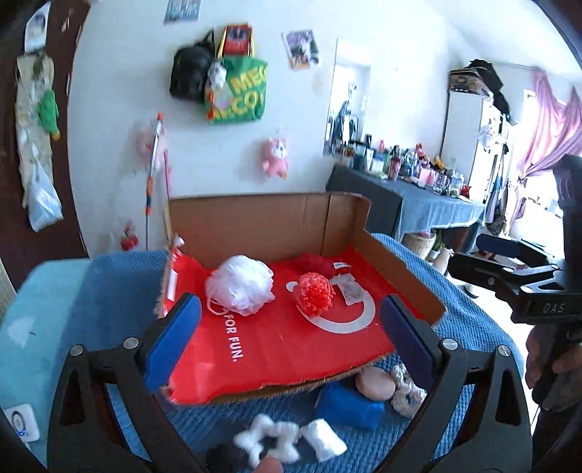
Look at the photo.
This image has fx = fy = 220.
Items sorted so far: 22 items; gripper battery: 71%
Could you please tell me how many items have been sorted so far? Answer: 22 items
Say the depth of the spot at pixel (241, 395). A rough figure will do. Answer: 0.17 meters
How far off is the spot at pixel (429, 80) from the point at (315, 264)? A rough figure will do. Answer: 2.12 meters
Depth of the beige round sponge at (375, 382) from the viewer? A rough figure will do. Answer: 0.20 meters
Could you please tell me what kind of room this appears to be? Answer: It looks like a bedroom.
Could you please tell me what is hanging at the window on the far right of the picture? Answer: It is a pink curtain.
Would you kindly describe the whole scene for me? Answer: An open cardboard box with a red interior sits on a blue textured cover, holding a white mesh pouf and a few red items, with more small objects lying in front of it. Black gripper arms reach in from the bottom and the right. Behind, bags hang on a pale wall, and a cloth-covered table full of bottles stands near a window with a pink curtain.
